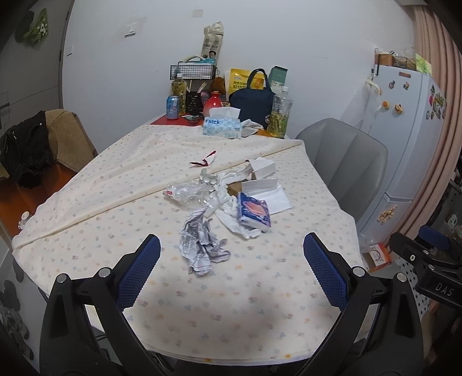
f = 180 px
1. can you tell me if the dark blue bag at [254, 102] is down or up from the tissue pack at [254, 213] in the picture?
[A] down [B] up
[B] up
2. With the paper at [199, 244] as the destination, does the dark blue bag at [254, 102] travel closer to the camera or farther from the camera?
[A] farther [B] closer
[B] closer
3. With respect to the picture, does the dark blue bag at [254, 102] head down or up to reach the paper at [199, 244]?
[A] down [B] up
[A] down
4. To move the tissue box at [230, 128] onto the spot where the tissue pack at [254, 213] is, which way and how far in camera left/right, up/down and forward/back?
[A] 39 mm left, 241 mm up, 316 mm back [B] 39 mm left, 241 mm down, 316 mm back [C] 39 mm right, 241 mm down, 316 mm back [D] 39 mm right, 241 mm up, 316 mm back
[C] 39 mm right, 241 mm down, 316 mm back
